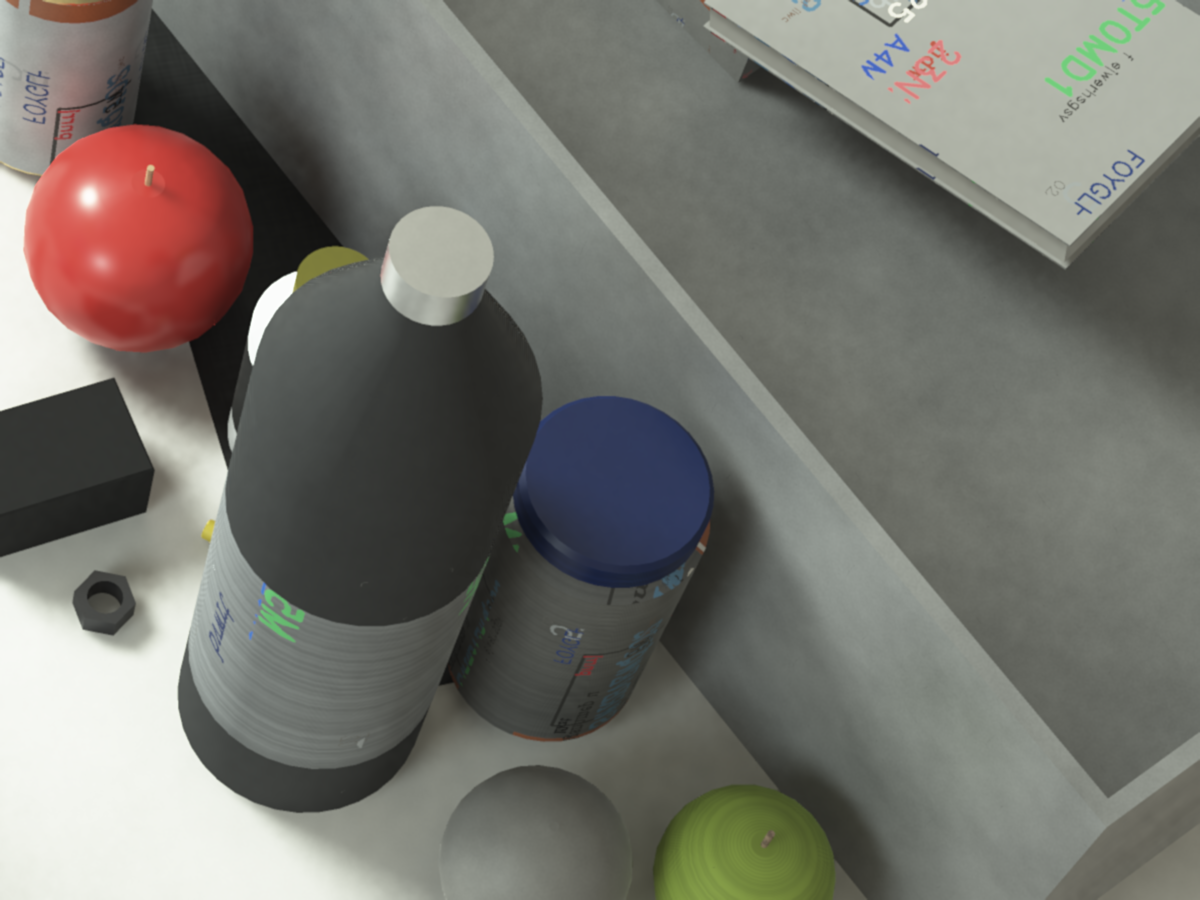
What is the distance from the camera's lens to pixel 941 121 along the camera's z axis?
1.360 m

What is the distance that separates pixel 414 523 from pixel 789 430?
163 millimetres

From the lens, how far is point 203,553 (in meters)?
1.302

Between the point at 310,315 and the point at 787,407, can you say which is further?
the point at 787,407

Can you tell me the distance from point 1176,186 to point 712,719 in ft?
1.055

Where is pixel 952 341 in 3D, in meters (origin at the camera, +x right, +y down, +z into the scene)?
(0.138, -0.043, 1.407)

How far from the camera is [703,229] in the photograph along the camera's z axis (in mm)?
1408

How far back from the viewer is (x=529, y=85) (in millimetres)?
1424

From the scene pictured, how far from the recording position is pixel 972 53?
137.8 centimetres

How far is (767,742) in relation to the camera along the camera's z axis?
1.293 metres

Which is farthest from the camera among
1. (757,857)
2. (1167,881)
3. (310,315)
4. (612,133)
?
(612,133)

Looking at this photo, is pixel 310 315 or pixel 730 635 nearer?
pixel 310 315

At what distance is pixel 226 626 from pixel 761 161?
360 millimetres

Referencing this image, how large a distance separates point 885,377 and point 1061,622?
0.118 meters

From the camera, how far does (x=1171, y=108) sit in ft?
4.473

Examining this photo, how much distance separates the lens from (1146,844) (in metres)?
1.264

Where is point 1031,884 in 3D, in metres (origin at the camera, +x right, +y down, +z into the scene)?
(0.143, 0.144, 1.188)

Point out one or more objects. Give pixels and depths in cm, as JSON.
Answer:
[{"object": "ball", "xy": [535, 840], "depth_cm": 120.4}, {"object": "jar", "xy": [584, 569], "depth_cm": 117.5}]
